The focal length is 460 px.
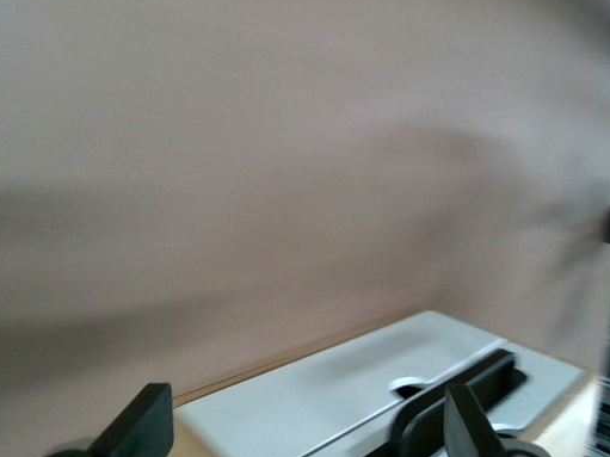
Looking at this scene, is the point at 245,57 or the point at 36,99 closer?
the point at 36,99

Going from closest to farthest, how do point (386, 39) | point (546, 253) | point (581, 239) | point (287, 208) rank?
1. point (287, 208)
2. point (386, 39)
3. point (546, 253)
4. point (581, 239)

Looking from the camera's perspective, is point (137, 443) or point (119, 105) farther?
point (119, 105)

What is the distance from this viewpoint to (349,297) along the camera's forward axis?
47.4 cm

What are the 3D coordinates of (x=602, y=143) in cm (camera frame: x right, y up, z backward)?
(63.1, 18.0, -92.9)

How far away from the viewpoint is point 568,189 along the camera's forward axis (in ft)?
2.775

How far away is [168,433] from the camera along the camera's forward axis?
15.3 cm

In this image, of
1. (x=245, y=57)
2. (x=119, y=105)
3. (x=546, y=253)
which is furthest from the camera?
(x=546, y=253)

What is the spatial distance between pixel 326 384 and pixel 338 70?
10.66 inches

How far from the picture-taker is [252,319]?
1.297ft

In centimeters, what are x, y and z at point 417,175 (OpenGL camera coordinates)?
(12.6, 5.9, -51.2)

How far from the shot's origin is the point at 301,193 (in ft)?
1.324

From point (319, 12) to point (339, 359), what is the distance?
306 mm

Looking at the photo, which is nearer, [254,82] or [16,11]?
[16,11]

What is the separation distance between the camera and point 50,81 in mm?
264

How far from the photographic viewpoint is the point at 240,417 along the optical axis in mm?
352

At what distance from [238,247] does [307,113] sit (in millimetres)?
126

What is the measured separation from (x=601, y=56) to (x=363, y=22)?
67.9cm

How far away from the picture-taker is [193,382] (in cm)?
36.8

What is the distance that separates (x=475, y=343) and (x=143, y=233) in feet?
1.122

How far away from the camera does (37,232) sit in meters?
0.274

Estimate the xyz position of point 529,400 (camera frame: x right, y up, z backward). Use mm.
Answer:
(185, -142, -370)

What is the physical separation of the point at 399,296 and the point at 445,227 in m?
0.112
